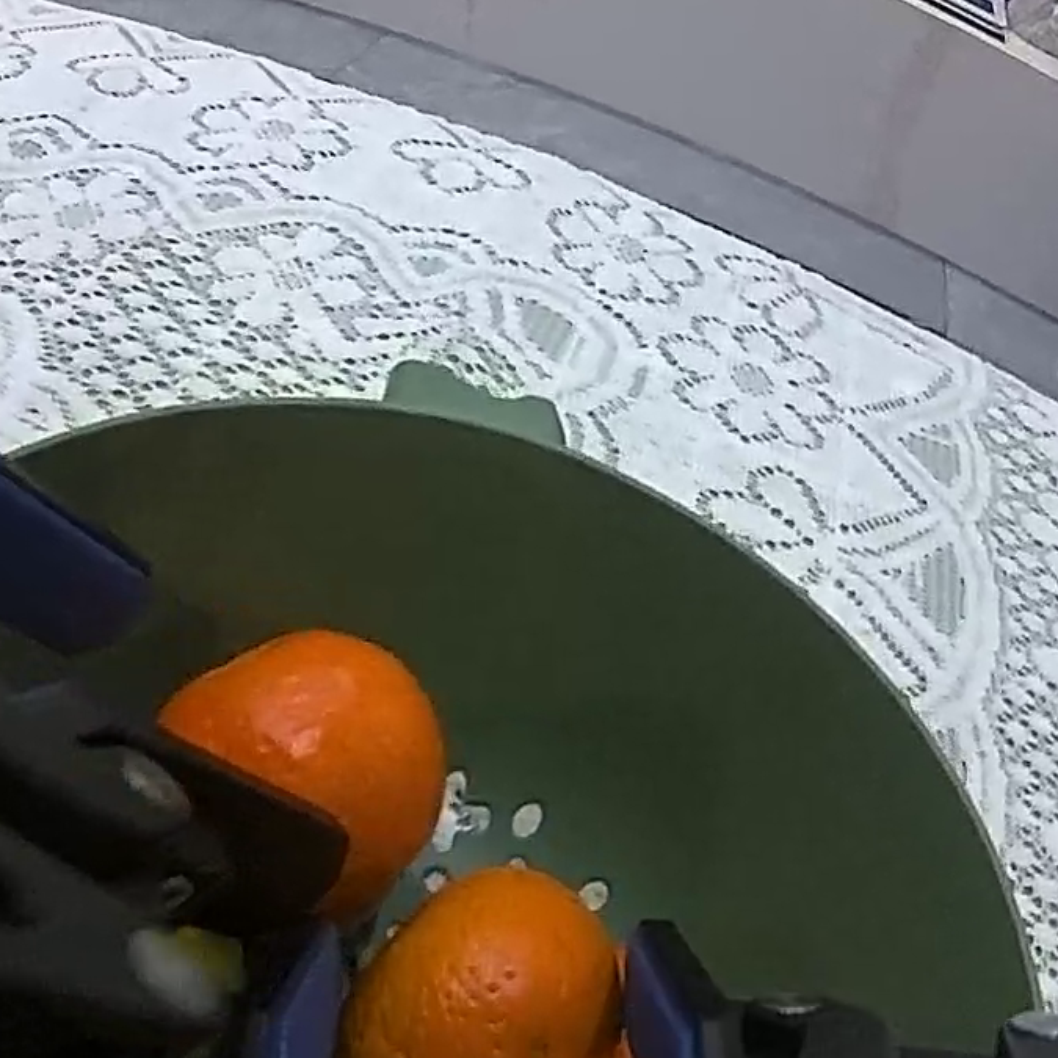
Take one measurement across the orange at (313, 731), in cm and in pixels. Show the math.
Real span ≈ 3.5 cm
Edges: (243, 649), (419, 854)
Span in pixels = sqrt((419 - 243)^2 + (854 - 649)^2) = 270 px
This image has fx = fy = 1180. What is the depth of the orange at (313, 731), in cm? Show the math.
Depth = focal length * real span / span in pixels = 1180 * 3.5 / 270 = 15.3 cm
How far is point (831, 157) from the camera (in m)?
1.339
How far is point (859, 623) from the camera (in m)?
0.320
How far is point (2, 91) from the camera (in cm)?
38.6
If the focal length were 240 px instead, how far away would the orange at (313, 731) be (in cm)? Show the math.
Depth = focal length * real span / span in pixels = 240 * 3.5 / 270 = 3.1 cm
